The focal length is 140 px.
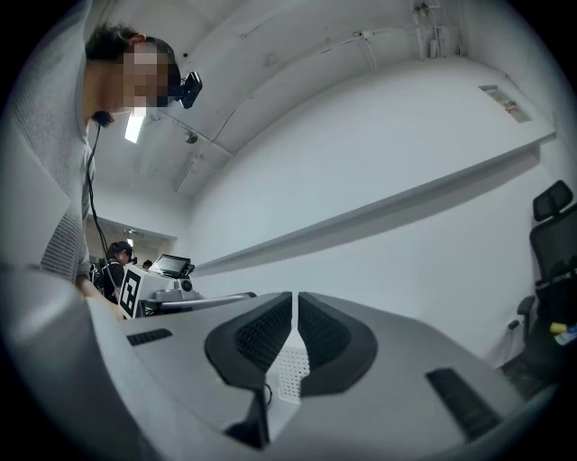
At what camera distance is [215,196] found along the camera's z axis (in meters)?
2.104

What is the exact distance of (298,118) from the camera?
4.412 ft

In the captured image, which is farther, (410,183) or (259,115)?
(259,115)

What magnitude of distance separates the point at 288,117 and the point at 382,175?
4.844 ft

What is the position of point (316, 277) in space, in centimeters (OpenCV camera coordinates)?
(19.6, 36.7, 95.9)

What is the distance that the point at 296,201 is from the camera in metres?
1.063

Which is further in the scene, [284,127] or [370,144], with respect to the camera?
[284,127]

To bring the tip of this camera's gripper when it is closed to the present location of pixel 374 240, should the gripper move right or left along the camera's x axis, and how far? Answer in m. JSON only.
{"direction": "right", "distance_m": 0.554}

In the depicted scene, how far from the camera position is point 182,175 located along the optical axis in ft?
8.136

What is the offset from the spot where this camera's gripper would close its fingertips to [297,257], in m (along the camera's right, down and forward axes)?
(0.070, 0.185, 0.988)

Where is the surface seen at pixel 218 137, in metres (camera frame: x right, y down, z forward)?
(-1.118, -1.420, 1.750)

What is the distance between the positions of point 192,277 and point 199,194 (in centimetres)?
183.3

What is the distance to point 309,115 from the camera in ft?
4.100

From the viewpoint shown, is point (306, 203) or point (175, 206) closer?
point (306, 203)

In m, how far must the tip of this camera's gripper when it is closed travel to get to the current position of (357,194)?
0.850

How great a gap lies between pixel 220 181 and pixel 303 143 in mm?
1651

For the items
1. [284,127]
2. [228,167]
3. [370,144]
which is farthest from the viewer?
[228,167]

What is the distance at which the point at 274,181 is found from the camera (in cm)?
128.6

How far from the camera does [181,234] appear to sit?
2.705 meters

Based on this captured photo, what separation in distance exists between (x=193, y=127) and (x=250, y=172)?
135.2 cm

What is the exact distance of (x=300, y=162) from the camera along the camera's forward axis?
1.141m

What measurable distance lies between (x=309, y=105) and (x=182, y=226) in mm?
3472

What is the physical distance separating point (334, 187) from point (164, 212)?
3.533 meters

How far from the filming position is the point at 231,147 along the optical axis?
196.5 centimetres

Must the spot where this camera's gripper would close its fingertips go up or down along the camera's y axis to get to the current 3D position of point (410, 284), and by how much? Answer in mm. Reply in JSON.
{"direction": "down", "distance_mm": 285}

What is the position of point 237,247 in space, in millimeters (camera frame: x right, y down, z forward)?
(-558, 203, 1382)

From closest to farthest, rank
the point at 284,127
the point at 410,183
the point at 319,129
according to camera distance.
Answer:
the point at 410,183 < the point at 319,129 < the point at 284,127
